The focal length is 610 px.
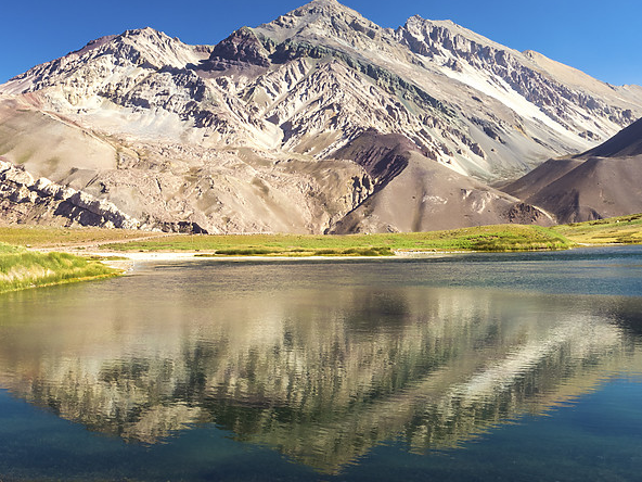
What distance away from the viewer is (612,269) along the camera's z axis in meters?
74.5

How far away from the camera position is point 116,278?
7426 centimetres

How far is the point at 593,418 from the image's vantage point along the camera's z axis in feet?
56.8

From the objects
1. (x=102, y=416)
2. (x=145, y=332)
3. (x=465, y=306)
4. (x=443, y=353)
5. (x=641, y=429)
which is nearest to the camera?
(x=641, y=429)

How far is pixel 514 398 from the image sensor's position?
64.4ft

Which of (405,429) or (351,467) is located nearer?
(351,467)

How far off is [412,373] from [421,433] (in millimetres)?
7107

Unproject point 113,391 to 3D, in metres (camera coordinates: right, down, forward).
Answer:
(-7.19, 5.30, 21.88)

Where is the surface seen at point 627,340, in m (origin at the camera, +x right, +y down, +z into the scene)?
(15.10, 4.91, 28.93)

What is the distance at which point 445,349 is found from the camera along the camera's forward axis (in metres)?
28.3

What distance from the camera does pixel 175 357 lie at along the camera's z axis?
27.3m

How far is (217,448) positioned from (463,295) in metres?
37.9

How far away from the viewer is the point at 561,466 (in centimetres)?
1363

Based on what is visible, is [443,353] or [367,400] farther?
[443,353]

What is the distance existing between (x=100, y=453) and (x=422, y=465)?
26.5 ft

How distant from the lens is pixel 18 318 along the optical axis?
40168mm

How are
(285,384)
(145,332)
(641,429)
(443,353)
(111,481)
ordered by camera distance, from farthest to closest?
1. (145,332)
2. (443,353)
3. (285,384)
4. (641,429)
5. (111,481)

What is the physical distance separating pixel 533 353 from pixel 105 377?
17.8 metres

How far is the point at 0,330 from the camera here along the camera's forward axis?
117 ft

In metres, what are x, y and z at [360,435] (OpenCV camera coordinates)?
(1.12, 5.31, 16.45)

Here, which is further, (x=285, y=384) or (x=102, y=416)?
(x=285, y=384)

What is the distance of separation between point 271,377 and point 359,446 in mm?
8444

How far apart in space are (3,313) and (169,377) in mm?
24565
